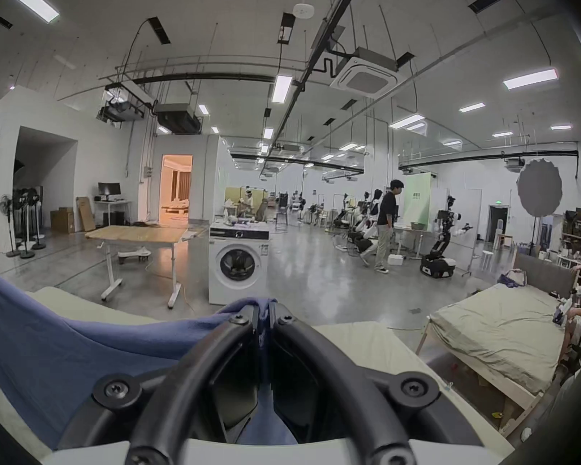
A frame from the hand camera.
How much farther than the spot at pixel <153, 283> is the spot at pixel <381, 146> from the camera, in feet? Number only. 13.8
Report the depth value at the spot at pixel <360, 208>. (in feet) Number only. 19.7
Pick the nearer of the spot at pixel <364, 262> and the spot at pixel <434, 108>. spot at pixel <364, 262>
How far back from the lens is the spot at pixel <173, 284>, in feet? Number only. 6.2
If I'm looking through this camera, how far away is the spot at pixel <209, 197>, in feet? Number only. 20.4
